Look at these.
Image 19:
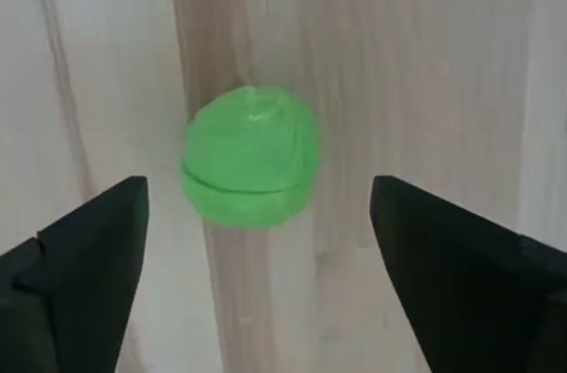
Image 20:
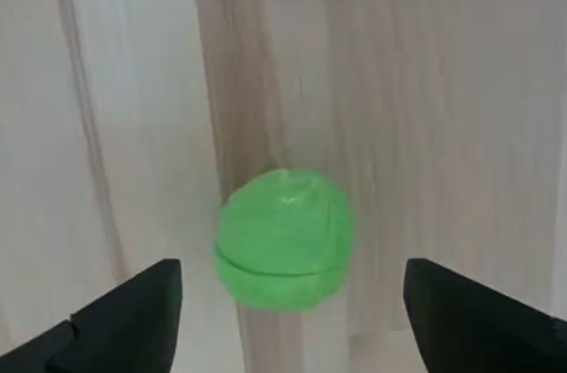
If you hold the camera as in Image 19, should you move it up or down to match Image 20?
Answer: Up
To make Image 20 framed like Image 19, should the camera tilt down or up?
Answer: Down
